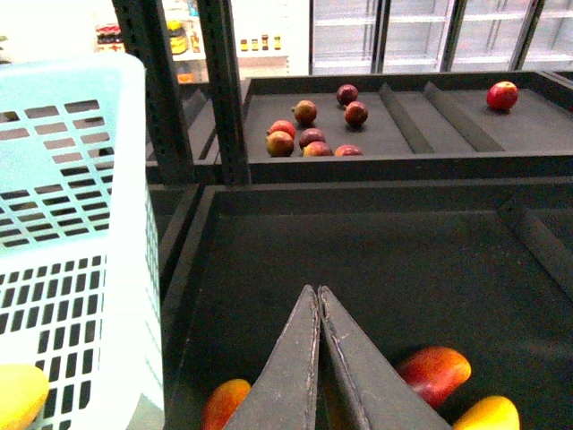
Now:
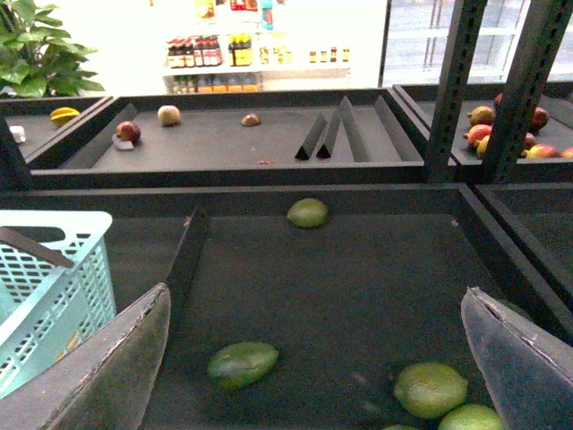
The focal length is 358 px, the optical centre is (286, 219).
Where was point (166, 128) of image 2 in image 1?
hidden
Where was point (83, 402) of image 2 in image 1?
on the gripper
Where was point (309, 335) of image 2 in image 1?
hidden
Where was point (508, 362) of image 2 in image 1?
on the gripper
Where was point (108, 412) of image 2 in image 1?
on the gripper
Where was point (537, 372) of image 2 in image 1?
on the gripper
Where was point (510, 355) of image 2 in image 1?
on the gripper
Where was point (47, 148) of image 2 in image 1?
hidden
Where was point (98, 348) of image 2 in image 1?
on the gripper
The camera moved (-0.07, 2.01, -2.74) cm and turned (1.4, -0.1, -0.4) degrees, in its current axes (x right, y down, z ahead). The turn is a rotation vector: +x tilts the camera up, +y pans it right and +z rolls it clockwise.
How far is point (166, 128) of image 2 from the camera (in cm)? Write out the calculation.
In image 1: hidden, so can't triangulate
Depth ≈ 140.3 cm
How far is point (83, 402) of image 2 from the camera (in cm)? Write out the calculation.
In image 1: it moves with the camera, so can't triangulate
Depth ≈ 6.4 cm
